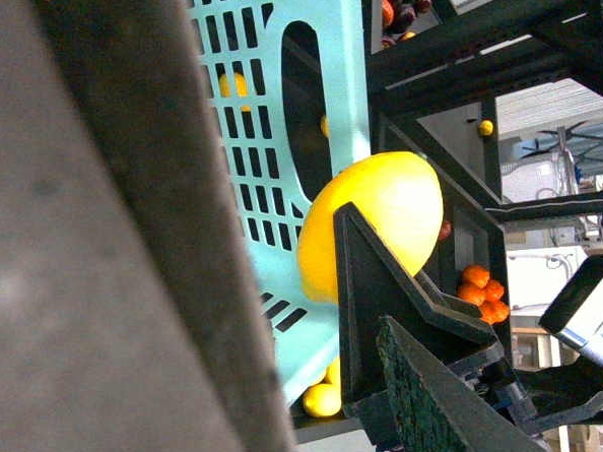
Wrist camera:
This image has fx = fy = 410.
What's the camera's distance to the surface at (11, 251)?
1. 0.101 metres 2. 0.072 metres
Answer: 1
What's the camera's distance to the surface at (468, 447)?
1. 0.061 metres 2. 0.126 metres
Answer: 1
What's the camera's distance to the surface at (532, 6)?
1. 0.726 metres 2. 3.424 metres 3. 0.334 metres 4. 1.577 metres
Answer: 1
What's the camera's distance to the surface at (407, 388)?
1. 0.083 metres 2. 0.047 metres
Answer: 1
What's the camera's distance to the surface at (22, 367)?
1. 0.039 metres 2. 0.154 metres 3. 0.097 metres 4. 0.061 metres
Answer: 3
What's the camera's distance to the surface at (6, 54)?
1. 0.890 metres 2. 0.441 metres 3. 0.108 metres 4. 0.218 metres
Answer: 3
